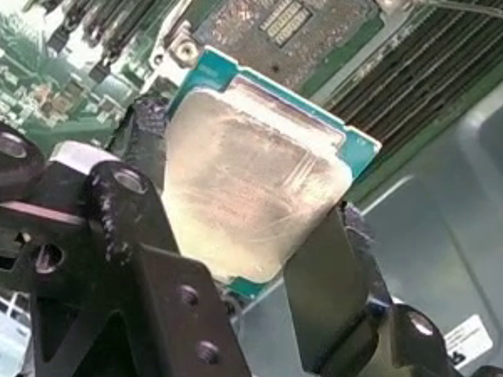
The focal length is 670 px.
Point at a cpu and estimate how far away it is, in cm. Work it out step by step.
Pixel: (257, 175)
Edge pixels: (165, 128), (316, 222)
Apparent span = sqrt((316 - 165)^2 + (222 - 128)^2) = 178 px
Actual span: about 4.1 cm
Distance = focal length * actual span / apparent span = 670 * 4.1 / 178 = 15.4 cm
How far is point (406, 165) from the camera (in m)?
0.31
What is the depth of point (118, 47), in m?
0.28
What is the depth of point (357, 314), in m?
0.12
